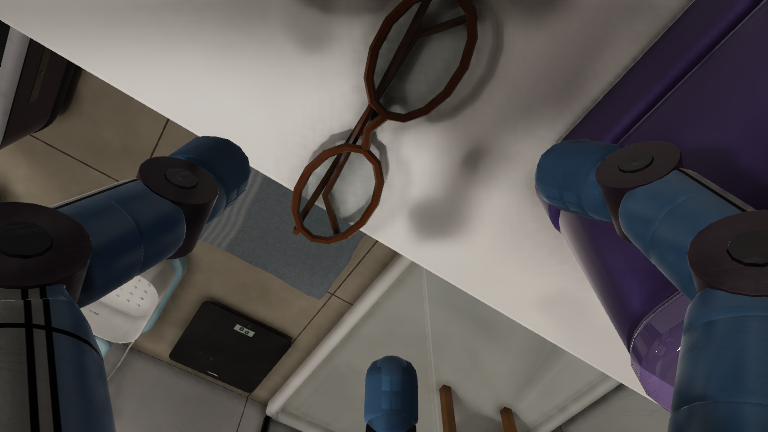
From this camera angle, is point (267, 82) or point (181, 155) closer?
point (181, 155)

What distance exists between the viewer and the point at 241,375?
1513 millimetres

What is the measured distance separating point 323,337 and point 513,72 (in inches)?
53.39

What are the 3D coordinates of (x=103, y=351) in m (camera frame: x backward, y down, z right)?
(-1.266, 0.371, -0.769)

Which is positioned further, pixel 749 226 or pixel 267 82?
pixel 267 82

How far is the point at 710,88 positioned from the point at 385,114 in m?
0.110

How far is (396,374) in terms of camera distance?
153mm

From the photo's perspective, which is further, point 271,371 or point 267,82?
point 271,371

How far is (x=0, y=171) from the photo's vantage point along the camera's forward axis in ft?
3.853

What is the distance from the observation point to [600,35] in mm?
183

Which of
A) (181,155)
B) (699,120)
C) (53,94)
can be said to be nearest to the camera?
(181,155)

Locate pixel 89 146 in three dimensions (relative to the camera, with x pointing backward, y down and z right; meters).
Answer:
(-1.134, -0.171, -0.723)

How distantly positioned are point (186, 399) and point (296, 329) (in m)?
0.428

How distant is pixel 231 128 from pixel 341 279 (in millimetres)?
1147

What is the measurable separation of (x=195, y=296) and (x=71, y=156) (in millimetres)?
498

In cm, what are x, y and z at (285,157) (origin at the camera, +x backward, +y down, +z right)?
(-21.3, -2.7, -4.5)

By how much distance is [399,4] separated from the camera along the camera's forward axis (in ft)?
0.549

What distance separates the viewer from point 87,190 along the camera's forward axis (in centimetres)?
119.7

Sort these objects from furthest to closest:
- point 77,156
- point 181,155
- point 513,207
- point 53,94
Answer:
point 77,156 → point 53,94 → point 513,207 → point 181,155

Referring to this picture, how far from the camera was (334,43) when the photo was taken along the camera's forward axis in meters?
0.186

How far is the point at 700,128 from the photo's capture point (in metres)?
0.139

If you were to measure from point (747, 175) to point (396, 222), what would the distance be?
142 millimetres

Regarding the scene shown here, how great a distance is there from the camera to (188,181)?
97 mm
